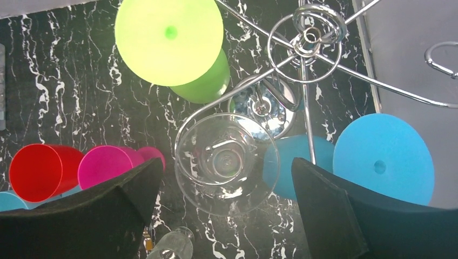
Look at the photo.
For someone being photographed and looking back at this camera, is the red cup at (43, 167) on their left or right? right
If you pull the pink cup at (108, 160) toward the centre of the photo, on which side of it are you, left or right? right
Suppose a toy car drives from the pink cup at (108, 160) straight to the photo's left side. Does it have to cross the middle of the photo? no
